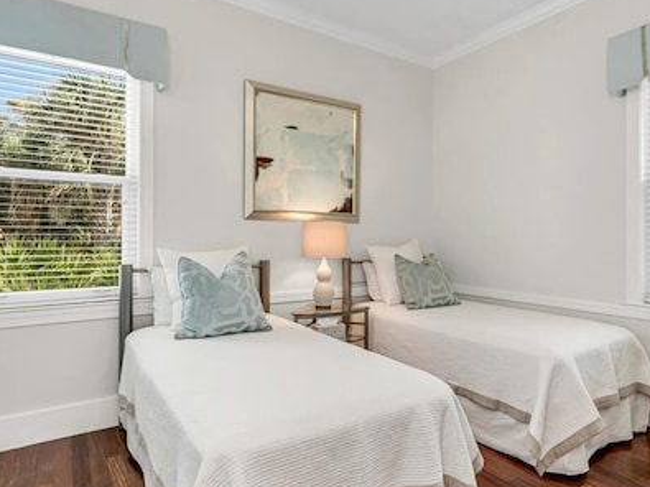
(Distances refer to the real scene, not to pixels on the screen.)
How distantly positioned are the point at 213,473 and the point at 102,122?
2.35 meters

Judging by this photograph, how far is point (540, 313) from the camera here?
3068mm

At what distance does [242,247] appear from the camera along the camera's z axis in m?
3.17

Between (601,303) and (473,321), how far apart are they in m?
0.87

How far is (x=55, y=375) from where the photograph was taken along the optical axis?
2714 mm

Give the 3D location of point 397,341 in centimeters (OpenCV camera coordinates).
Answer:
(50, 66, 309)

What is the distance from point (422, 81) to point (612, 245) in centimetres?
222

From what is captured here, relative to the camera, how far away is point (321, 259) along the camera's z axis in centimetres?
348

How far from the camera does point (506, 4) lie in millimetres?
3183

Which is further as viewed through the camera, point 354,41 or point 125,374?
point 354,41

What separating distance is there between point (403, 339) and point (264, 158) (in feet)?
5.23

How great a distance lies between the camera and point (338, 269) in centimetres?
370

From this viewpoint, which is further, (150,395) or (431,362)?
(431,362)

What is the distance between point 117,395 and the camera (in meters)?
2.87

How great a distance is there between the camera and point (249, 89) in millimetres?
3266

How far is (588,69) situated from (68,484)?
12.3ft

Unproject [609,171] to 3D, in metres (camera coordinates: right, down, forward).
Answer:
(1.83, -0.46, 2.82)

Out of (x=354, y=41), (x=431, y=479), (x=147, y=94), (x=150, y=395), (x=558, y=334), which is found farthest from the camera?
(x=354, y=41)

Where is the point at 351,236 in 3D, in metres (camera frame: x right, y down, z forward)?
(0.23, -0.06, 3.76)

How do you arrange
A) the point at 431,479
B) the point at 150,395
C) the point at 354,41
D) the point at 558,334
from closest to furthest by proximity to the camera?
the point at 431,479 → the point at 150,395 → the point at 558,334 → the point at 354,41

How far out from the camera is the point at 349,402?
61.1 inches

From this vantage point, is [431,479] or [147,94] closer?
[431,479]

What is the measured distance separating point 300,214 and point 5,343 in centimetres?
190
